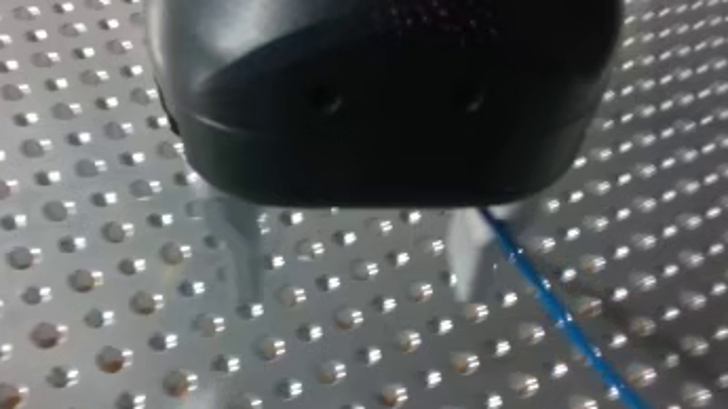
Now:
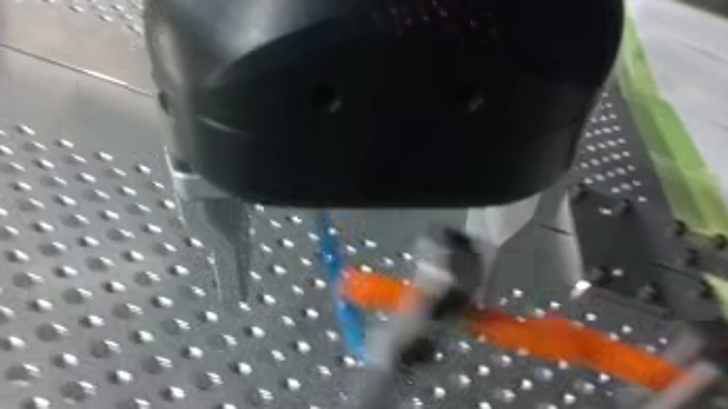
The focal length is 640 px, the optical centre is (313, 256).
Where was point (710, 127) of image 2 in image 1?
out of view
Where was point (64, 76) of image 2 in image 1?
out of view
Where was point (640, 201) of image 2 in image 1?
out of view
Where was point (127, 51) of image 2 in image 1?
out of view
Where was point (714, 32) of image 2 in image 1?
out of view
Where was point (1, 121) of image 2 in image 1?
out of view
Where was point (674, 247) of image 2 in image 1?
out of view
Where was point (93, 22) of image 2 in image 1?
out of view
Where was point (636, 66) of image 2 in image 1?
out of view
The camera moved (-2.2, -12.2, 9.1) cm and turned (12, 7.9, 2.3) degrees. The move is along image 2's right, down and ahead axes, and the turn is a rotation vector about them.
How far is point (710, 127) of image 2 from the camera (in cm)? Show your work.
Same point in image 1: out of view, so can't triangulate
Estimated depth ≈ 57.5 cm
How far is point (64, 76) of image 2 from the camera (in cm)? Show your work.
Same point in image 1: out of view, so can't triangulate
Estimated depth ≈ 36.0 cm
